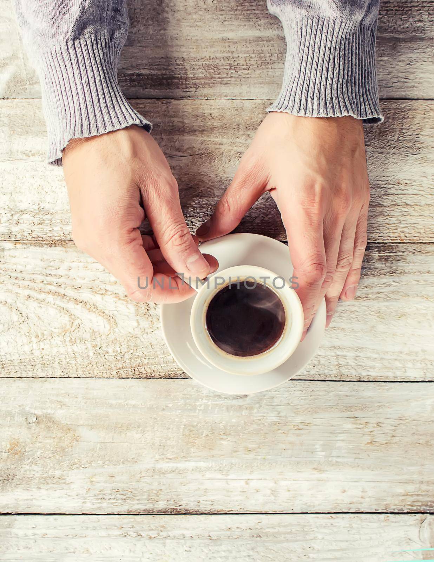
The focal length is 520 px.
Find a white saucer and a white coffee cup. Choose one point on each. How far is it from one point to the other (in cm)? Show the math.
White saucer: pixel (184, 337), depth ≈ 43.6 cm
White coffee cup: pixel (260, 358), depth ≈ 41.1 cm
Difference across the image ≈ 6.3 cm
Depth difference = 43.6 - 41.1 = 2.5 cm
Total distance = √(difference across the image² + depth difference²) = √(6.3² + 2.5²) = 6.8 cm
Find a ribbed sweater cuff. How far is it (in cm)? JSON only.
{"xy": [83, 92], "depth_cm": 39.5}
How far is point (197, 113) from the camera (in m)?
0.466
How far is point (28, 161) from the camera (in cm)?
46.9
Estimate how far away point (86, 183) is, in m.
0.385
